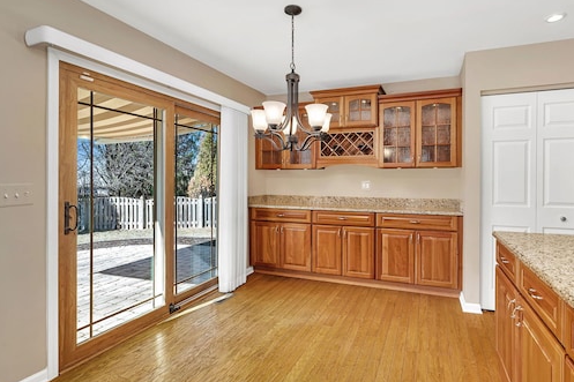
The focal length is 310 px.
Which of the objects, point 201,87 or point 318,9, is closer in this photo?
point 318,9

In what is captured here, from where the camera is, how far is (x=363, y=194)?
4222mm

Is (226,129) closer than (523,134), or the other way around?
(523,134)

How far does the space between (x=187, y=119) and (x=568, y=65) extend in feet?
12.0

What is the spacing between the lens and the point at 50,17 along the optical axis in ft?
7.00

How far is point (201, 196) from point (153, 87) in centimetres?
124

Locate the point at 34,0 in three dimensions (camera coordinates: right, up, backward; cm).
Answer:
(-154, 118, -205)

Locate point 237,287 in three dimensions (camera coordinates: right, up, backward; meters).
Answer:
(-0.55, -1.13, -3.79)

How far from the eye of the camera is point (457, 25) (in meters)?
2.40

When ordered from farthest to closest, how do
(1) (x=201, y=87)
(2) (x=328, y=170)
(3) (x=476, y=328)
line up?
(2) (x=328, y=170)
(1) (x=201, y=87)
(3) (x=476, y=328)

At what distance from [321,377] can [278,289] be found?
1.67 m

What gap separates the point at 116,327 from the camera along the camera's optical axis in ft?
8.76

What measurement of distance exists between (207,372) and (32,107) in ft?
6.62

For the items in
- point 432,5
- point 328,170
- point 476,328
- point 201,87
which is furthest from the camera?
point 328,170

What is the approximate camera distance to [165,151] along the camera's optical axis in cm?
303

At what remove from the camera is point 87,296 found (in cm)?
252

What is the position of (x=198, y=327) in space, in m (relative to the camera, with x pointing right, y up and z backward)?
(-0.75, -1.18, -2.86)

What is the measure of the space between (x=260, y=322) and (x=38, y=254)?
1.71 meters

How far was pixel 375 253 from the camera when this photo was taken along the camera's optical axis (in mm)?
3602

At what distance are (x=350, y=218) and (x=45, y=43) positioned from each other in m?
3.06

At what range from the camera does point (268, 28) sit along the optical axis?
2.61 meters

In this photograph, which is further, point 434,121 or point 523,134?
point 434,121

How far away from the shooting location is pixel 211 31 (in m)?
2.73
